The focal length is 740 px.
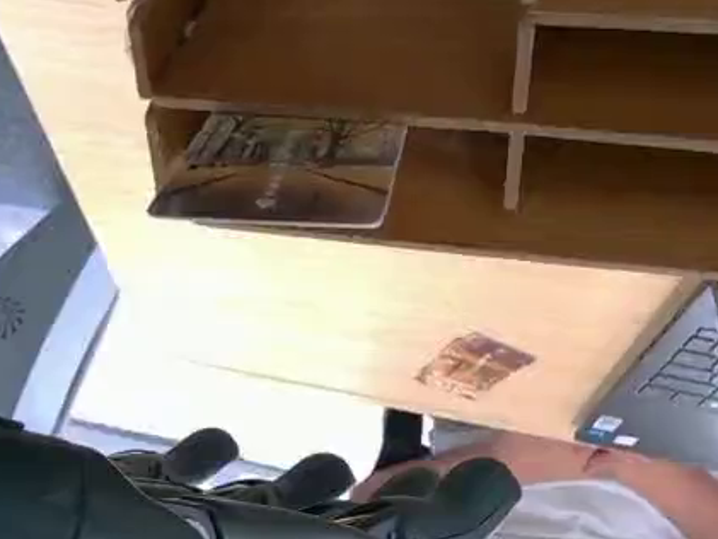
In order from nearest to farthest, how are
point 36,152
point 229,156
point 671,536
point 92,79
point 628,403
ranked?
point 229,156 → point 92,79 → point 628,403 → point 671,536 → point 36,152

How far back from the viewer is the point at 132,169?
1.438 ft

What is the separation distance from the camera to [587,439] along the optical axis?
61.3 centimetres

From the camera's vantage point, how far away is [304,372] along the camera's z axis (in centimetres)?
64.3

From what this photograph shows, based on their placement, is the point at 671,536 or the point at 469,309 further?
the point at 671,536

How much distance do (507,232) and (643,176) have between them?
4.4 centimetres

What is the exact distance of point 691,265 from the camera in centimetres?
19.2

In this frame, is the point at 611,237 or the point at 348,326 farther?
the point at 348,326

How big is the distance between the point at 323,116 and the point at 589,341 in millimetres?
357

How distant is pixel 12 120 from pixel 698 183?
171.0 cm

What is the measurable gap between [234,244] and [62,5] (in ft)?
0.611

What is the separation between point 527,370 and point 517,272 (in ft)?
0.437

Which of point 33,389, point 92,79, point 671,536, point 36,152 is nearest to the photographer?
point 92,79

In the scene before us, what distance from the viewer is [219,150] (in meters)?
0.188

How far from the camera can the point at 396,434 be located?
3.384 feet

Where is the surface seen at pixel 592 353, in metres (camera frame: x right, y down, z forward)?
(0.159, 0.058, 0.511)

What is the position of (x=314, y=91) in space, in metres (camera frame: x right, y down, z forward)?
(-0.012, -0.048, 0.199)

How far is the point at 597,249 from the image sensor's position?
7.76 inches

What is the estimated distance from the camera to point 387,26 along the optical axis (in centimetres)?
21.4

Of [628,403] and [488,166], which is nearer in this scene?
[488,166]

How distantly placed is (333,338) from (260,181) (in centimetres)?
40.3

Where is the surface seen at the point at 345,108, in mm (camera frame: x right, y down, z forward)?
(-4, -42, 194)

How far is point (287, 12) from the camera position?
0.221m
